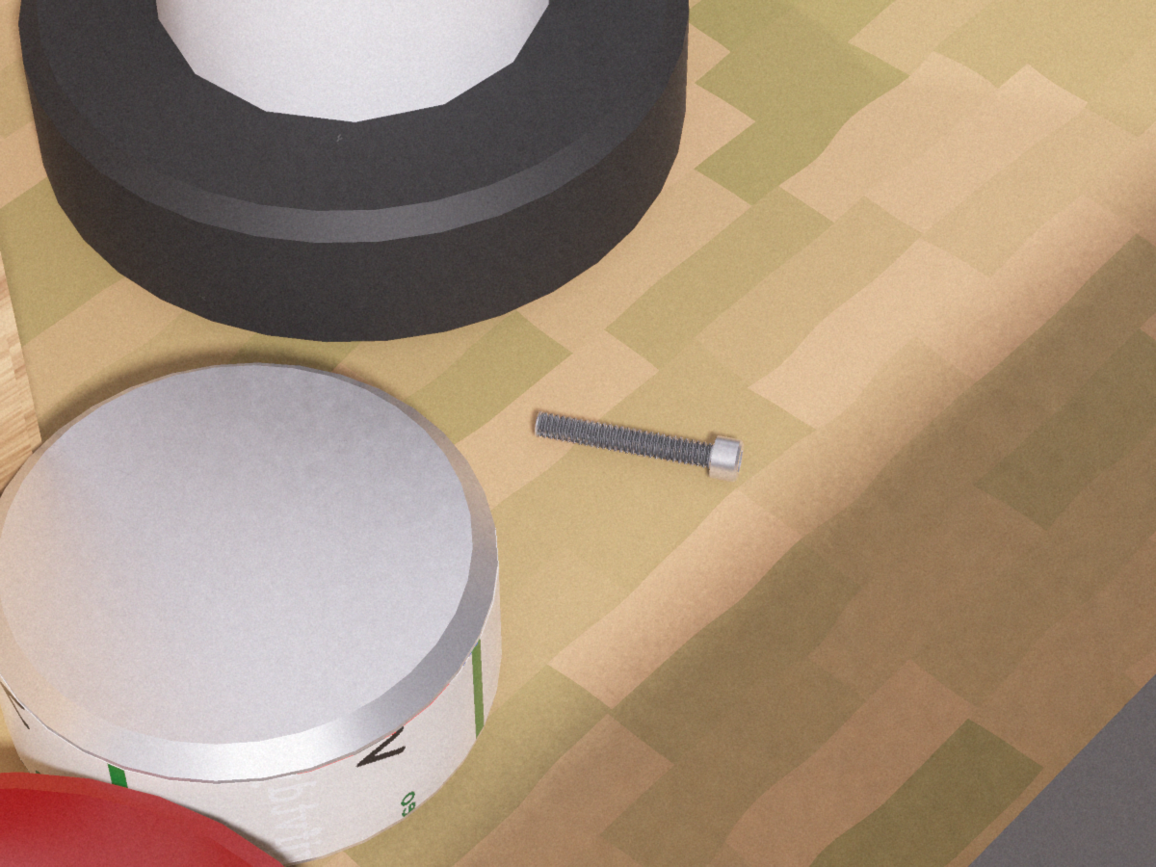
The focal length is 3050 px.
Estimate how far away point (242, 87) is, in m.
0.557
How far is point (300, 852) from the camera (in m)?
0.490
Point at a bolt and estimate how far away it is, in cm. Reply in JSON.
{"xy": [646, 444], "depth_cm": 54.7}
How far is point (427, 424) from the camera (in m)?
0.514
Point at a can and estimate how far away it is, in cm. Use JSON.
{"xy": [251, 603], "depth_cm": 48.7}
